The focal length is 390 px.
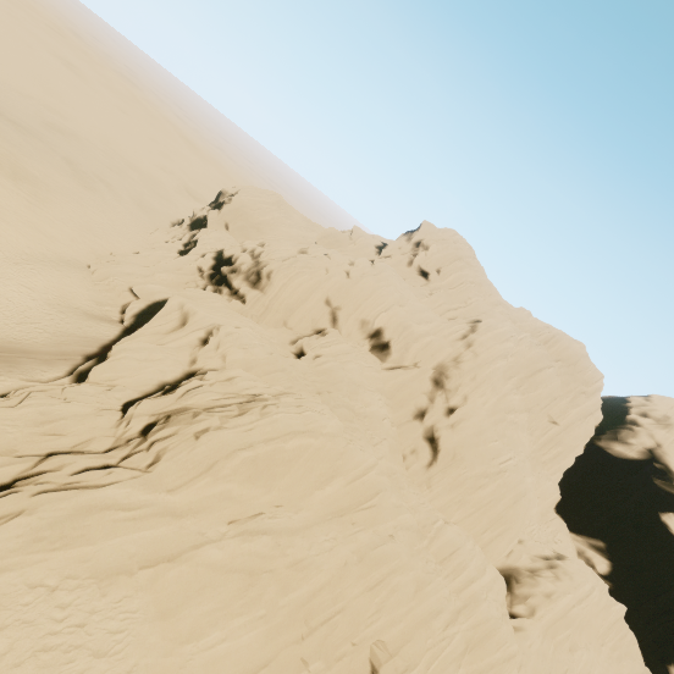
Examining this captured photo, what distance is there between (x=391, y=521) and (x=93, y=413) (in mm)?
15467

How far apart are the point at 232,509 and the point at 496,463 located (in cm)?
2122

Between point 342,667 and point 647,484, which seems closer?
point 342,667

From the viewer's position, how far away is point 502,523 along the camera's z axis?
2746 cm

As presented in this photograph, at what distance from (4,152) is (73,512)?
157 ft

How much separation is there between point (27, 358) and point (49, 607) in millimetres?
19746

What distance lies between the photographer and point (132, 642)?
10.8 metres

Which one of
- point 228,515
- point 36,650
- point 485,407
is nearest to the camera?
point 36,650

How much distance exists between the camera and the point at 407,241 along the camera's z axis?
45825mm

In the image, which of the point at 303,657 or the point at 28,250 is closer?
the point at 303,657

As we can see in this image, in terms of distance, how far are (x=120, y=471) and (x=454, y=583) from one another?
1867 centimetres

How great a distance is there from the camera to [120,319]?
36459 millimetres

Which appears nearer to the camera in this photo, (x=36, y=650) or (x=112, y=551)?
(x=36, y=650)

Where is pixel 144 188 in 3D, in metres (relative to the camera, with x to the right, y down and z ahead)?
(-37.10, -28.44, 77.24)

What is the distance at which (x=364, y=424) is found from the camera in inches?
1035

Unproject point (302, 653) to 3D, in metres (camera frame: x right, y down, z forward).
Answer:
(-1.46, 13.44, 15.87)

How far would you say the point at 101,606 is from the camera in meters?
11.0

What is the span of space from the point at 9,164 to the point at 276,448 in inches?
1815

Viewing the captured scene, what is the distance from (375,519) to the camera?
19.5 meters

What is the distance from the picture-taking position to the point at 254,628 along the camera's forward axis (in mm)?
14227

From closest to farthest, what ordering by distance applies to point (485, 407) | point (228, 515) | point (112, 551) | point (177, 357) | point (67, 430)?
point (112, 551) < point (228, 515) < point (67, 430) < point (177, 357) < point (485, 407)

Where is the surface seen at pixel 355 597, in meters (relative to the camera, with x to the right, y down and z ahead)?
(0.87, 11.87, 17.15)

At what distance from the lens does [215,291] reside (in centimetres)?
3877
